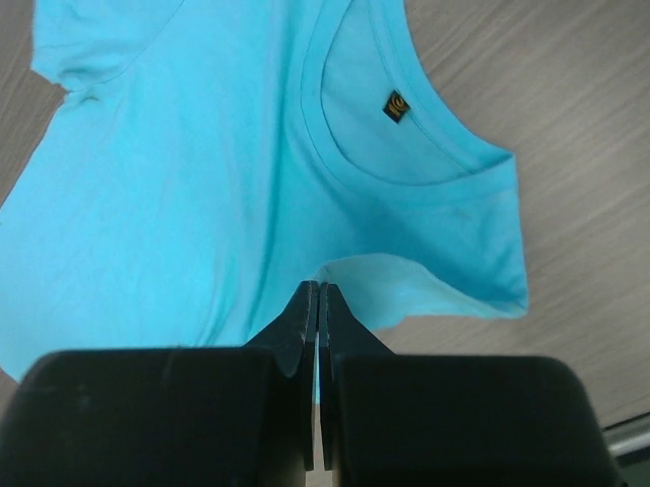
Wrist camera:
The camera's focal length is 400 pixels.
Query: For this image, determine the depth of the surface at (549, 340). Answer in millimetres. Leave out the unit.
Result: 300
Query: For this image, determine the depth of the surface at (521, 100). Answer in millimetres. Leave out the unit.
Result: 257
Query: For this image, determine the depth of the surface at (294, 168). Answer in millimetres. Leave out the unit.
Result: 312
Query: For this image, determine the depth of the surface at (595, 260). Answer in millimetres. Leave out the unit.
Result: 274
